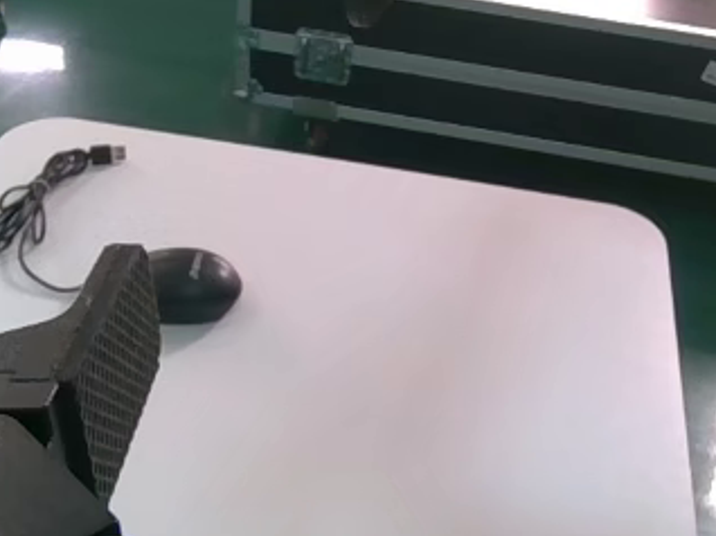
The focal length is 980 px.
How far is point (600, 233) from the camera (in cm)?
71.9
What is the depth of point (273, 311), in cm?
63.2
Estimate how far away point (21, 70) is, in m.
2.289
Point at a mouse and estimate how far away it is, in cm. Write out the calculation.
Location: (192, 284)
Endpoints: (194, 248), (194, 323)
Size in the image = 323 − 248 = 75 px
Actual size ≈ 4.7 cm
Distance = focal length × actual size ÷ size in the image = 980 × 4.7 ÷ 75 = 61.4 cm
